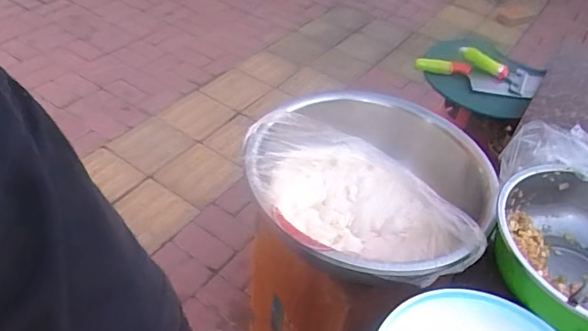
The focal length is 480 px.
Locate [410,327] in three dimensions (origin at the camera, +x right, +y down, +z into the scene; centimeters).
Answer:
(13.5, 18.8, 55.2)

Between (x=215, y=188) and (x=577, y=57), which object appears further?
(x=215, y=188)

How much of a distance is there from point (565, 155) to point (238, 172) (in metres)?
1.25

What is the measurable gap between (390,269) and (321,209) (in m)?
0.18

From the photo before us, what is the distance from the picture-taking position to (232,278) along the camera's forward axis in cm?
147.8

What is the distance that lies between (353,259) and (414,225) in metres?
0.16

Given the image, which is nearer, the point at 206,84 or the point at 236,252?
the point at 236,252

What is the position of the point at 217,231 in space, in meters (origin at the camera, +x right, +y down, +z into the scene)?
(-0.261, 0.226, 1.626)

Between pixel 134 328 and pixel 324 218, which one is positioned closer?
pixel 134 328

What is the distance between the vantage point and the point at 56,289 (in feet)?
0.69

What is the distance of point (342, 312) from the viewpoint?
0.70m

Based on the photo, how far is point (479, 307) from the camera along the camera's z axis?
1.911 feet

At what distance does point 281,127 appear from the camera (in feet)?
2.49

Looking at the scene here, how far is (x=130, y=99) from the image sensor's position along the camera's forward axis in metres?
2.09

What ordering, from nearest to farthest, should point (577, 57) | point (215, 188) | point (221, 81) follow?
point (577, 57) → point (215, 188) → point (221, 81)

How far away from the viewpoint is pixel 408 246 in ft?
2.27

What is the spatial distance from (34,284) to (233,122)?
6.030 ft

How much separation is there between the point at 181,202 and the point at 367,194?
1.07m

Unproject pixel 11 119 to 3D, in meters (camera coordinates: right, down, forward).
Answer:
(-0.113, -0.019, 0.191)

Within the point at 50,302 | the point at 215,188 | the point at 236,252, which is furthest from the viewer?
the point at 215,188

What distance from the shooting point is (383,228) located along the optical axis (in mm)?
722

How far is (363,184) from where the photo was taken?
0.79 meters

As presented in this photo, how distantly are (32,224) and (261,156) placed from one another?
0.53 metres
